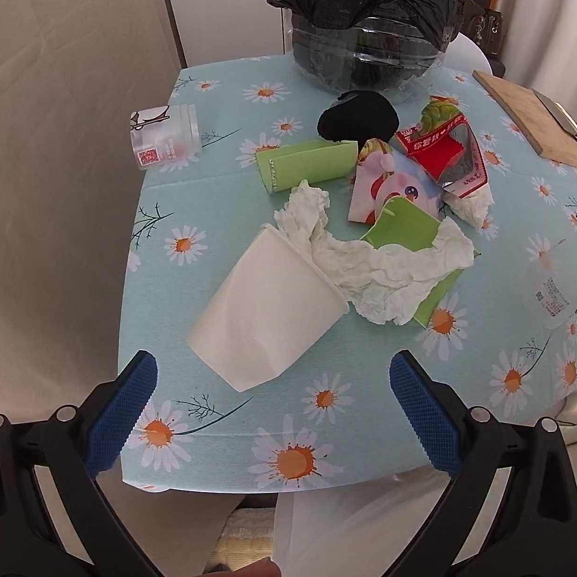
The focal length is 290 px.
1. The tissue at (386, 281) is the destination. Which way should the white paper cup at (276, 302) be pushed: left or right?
right
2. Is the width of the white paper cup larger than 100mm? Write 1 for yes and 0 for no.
0
